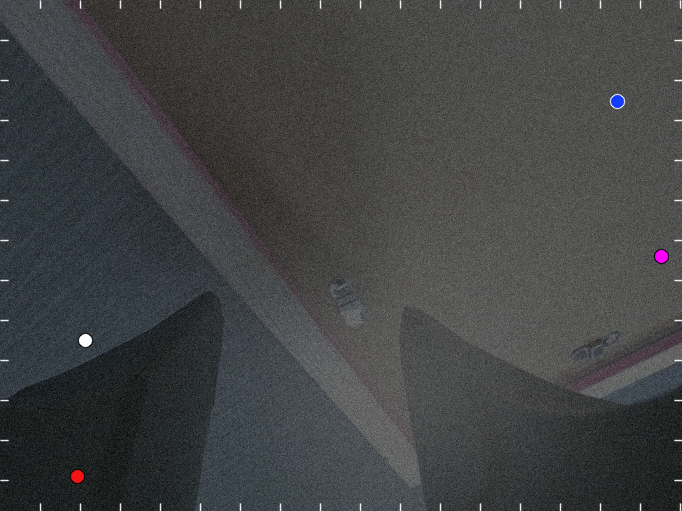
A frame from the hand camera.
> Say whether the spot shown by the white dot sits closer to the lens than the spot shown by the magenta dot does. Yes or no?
yes
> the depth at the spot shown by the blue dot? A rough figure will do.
I'd estimate 158mm.
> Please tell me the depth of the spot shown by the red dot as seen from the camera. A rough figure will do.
The depth is 59mm.
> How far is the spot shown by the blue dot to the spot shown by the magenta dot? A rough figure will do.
Looks like 86mm.
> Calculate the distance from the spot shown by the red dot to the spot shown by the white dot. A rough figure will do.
roughly 120mm
